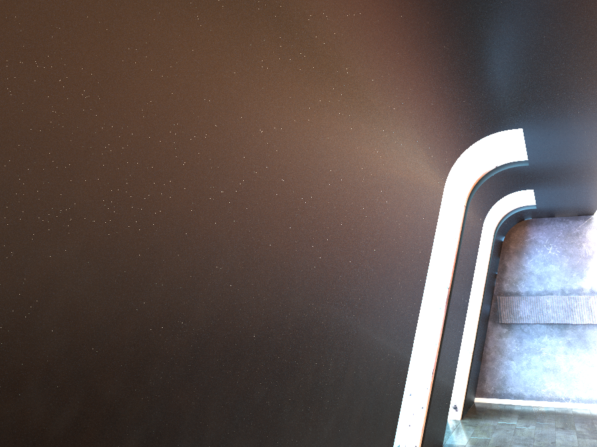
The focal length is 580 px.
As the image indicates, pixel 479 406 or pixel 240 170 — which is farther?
pixel 479 406

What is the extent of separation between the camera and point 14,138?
3.52 ft

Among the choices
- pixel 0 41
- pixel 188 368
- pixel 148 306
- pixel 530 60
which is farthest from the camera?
pixel 530 60

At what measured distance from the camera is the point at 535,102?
403cm

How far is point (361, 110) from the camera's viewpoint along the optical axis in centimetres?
271

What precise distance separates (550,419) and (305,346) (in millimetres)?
7748

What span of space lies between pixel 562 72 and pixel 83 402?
3221 mm

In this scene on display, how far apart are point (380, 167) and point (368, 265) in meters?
0.55

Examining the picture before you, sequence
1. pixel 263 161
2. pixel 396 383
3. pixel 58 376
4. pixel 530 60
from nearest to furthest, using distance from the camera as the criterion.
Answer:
pixel 58 376 → pixel 263 161 → pixel 530 60 → pixel 396 383

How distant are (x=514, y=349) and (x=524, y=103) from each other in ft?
24.1

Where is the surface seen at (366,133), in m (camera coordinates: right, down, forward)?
(0.34, -0.44, 2.84)

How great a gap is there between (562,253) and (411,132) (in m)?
7.80

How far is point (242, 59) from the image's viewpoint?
1696 mm

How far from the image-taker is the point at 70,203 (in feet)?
4.06

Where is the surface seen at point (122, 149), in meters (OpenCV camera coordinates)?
(-0.41, -0.17, 1.34)

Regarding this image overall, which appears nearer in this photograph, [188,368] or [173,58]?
[173,58]

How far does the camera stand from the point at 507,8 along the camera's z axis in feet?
8.73

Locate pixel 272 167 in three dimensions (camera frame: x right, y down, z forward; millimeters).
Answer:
(-89, -195, 2026)

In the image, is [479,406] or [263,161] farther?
[479,406]

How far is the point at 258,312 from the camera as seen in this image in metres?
2.17

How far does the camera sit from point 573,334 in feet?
33.2

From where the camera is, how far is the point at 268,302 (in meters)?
2.22

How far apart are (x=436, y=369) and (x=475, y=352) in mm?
3434
